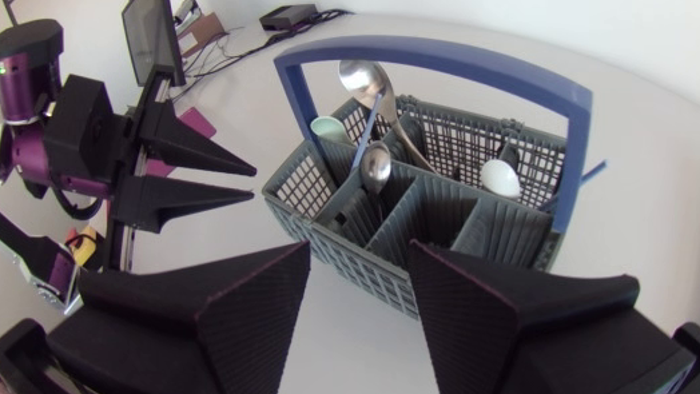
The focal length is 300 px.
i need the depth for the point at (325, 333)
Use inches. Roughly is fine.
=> roughly 11in
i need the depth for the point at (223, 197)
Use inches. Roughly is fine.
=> roughly 7in
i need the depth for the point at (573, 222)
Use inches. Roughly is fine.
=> roughly 10in
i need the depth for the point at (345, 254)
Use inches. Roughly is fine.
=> roughly 9in
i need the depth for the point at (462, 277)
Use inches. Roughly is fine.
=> roughly 3in
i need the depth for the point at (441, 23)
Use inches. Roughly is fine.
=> roughly 25in
